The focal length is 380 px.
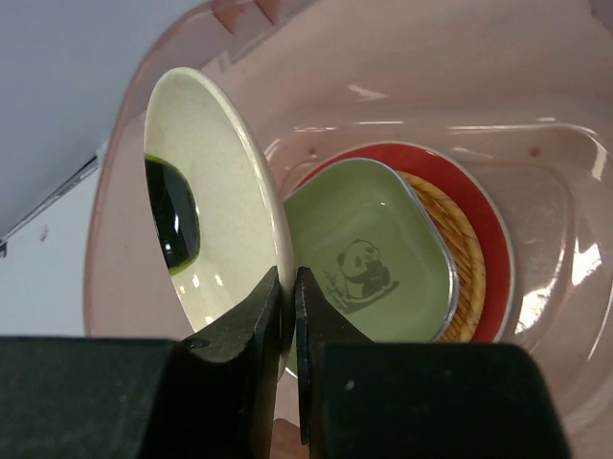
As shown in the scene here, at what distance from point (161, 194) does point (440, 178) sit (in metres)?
0.198

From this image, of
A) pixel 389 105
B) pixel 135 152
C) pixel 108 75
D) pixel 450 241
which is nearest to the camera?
pixel 450 241

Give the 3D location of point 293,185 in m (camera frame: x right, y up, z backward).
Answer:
(-0.014, 0.054, -0.406)

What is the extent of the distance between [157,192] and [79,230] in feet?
1.639

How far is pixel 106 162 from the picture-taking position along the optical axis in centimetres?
31.9

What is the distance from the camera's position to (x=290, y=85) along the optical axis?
0.439m

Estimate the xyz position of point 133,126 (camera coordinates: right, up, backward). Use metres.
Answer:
(-0.151, 0.095, -0.325)

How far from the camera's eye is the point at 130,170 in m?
0.331

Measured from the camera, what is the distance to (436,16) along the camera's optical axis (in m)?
0.357

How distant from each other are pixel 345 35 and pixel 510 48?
0.570ft

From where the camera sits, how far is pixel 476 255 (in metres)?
0.253

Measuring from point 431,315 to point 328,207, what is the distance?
0.370 ft

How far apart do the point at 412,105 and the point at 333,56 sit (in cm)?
12.0

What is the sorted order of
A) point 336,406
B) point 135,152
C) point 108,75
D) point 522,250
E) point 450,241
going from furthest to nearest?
point 108,75 → point 135,152 → point 522,250 → point 450,241 → point 336,406

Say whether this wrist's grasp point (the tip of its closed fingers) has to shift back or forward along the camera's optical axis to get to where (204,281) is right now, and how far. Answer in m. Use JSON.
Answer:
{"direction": "forward", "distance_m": 0.079}

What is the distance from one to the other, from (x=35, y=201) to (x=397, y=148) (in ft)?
2.533

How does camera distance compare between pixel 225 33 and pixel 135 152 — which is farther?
pixel 135 152

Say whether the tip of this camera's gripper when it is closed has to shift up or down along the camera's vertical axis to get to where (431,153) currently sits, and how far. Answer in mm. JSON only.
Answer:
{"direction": "up", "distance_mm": 81}

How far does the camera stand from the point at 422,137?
1.115 ft

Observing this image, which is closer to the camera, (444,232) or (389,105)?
(444,232)

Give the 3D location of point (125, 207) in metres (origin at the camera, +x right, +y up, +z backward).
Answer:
(-0.160, 0.024, -0.329)

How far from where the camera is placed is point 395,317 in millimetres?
261

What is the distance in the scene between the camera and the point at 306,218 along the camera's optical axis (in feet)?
0.991

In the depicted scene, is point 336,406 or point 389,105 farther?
point 389,105

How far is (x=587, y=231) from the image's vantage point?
0.262 m

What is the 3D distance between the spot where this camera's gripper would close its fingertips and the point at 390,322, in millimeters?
137

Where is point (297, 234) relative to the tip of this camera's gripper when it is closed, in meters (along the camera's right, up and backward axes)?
(-0.001, 0.017, -0.156)
